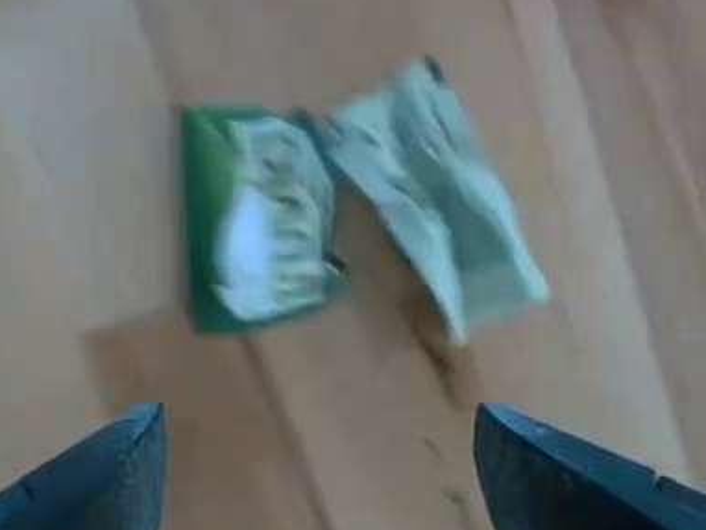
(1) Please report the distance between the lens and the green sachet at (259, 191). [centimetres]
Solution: 13.6cm from the camera.
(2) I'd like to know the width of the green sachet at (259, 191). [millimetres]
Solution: About 33mm across.
